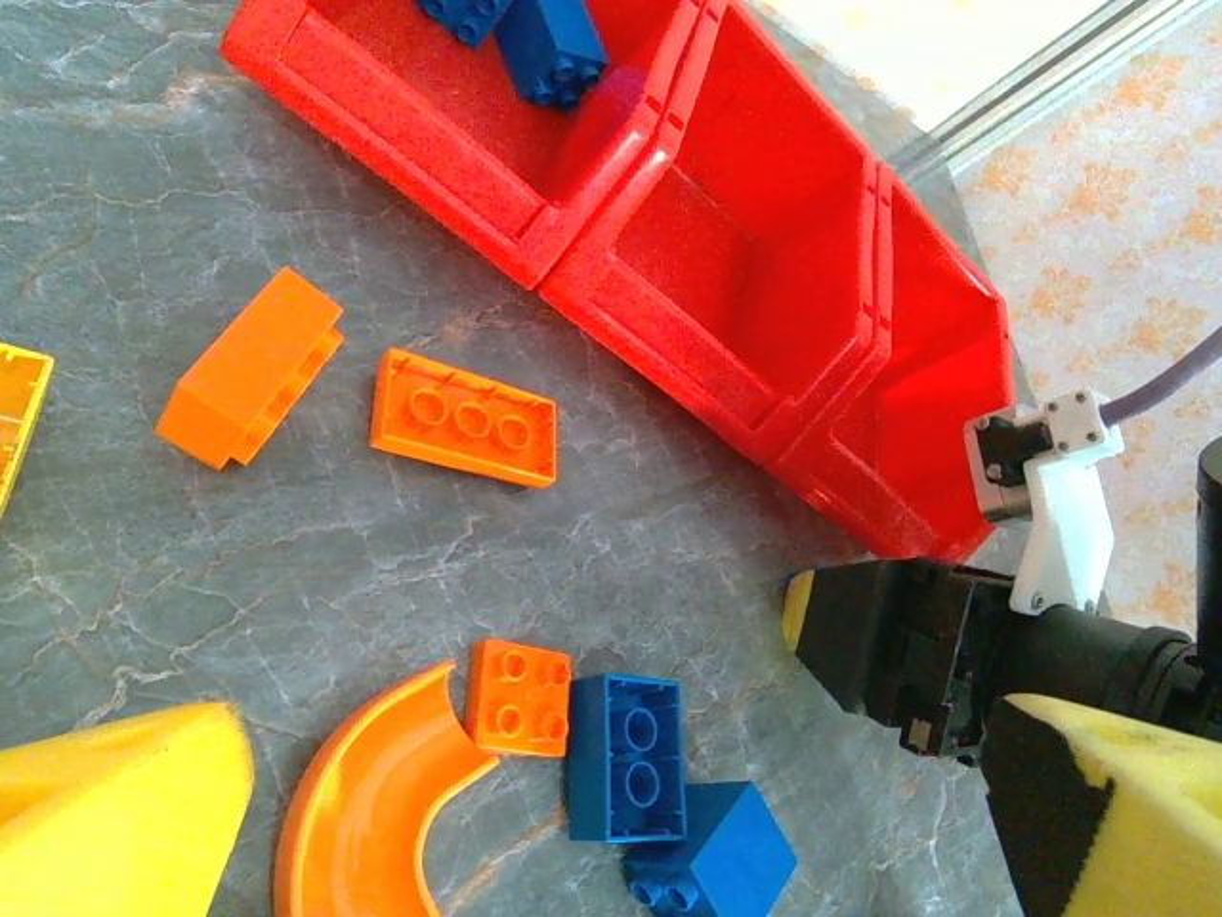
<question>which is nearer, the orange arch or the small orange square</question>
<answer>the orange arch</answer>
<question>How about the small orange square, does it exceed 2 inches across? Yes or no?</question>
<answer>no</answer>
